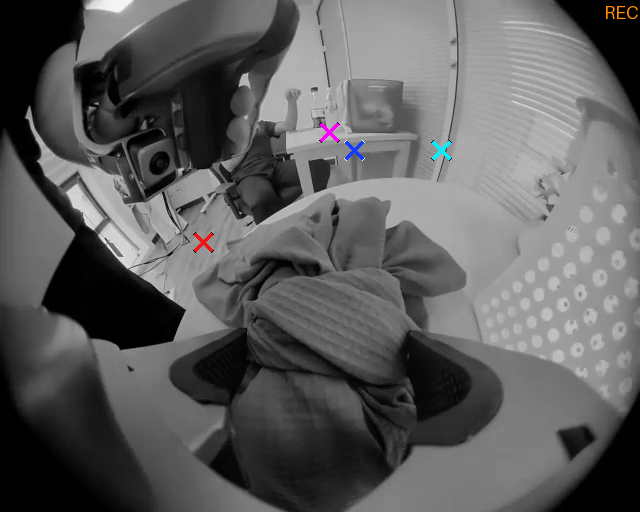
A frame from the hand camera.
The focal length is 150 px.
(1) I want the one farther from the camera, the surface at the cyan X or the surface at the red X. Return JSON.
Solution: {"result": "surface at the red X"}
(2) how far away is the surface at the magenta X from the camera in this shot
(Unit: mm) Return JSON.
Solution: {"result_mm": 600}
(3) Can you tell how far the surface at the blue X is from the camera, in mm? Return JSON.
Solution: {"result_mm": 562}
